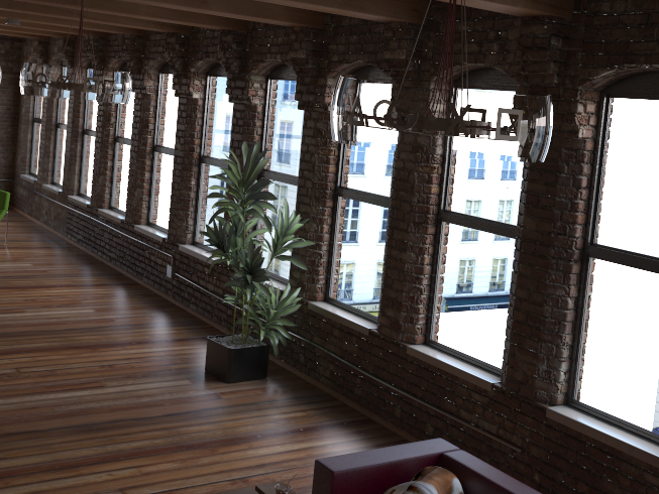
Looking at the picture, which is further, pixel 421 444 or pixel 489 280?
pixel 489 280

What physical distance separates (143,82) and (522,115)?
920cm

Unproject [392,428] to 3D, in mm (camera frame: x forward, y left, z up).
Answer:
(7025, -488, -1399)

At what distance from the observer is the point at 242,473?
6040 millimetres

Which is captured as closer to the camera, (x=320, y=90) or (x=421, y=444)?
(x=421, y=444)

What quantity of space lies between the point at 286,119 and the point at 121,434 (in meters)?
3.60

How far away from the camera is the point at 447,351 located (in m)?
6.73

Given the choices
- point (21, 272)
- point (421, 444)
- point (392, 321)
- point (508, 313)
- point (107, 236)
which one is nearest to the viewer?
point (421, 444)

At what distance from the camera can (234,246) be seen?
8.14 metres

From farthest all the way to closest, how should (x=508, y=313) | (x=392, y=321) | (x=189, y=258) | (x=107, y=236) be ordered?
(x=107, y=236) → (x=189, y=258) → (x=392, y=321) → (x=508, y=313)

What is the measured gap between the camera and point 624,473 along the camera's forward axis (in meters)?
5.17

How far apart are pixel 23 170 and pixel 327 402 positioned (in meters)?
11.0

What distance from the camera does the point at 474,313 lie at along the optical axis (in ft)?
21.3

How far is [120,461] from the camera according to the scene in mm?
6087

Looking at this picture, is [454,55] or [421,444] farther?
[454,55]

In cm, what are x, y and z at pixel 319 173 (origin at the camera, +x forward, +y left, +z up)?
(801, 9, 66)

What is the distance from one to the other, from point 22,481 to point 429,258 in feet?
10.3

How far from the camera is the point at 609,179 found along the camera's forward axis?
5.45 metres

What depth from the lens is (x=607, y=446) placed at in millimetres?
5277

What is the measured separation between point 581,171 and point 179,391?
3.85 m

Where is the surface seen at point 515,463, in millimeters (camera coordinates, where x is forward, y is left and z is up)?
(5917, -1216, -1410)

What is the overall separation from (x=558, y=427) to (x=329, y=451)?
173 cm

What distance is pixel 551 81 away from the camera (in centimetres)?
540
